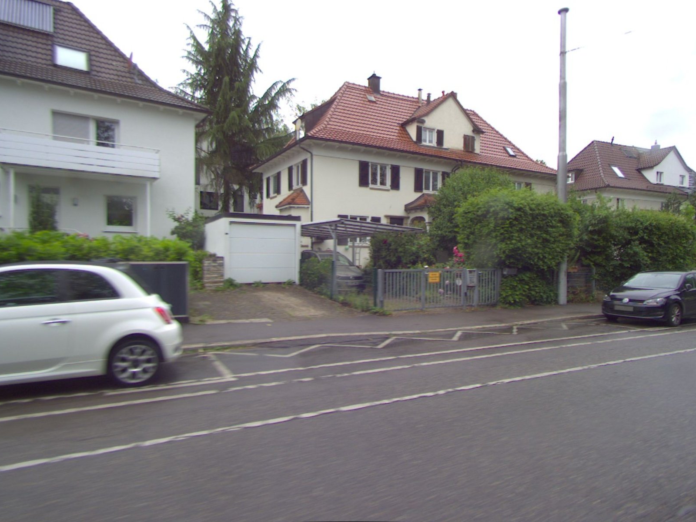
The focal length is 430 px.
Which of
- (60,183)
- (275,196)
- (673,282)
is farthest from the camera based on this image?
(275,196)

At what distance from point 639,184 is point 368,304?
3254 centimetres

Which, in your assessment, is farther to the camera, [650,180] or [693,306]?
[650,180]

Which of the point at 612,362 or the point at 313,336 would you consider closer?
the point at 612,362

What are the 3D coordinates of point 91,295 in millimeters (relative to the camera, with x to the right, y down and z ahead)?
(-3080, 392, 5180)

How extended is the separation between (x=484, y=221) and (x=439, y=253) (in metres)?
9.65

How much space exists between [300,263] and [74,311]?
10713 millimetres

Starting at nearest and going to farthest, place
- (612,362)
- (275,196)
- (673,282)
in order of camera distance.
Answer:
(612,362) < (673,282) < (275,196)

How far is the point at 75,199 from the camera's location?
16008 millimetres

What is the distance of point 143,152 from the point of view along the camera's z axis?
52.5 feet

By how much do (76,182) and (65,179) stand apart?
37 centimetres

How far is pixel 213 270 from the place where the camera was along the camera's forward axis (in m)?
13.8

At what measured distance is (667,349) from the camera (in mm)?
7927

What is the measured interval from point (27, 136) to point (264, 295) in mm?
9290

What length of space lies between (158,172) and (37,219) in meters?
4.74

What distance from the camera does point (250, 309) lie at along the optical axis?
10989 mm

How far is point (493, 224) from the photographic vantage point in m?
13.4

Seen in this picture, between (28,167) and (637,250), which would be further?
(637,250)

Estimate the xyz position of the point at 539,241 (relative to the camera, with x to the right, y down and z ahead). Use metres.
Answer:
(6.27, -0.61, 13.94)

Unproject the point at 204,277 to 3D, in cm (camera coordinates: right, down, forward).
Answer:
(-455, 49, 1365)

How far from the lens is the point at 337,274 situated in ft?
43.6

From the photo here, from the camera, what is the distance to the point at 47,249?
8.10 meters

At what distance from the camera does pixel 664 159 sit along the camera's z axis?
36.9 metres
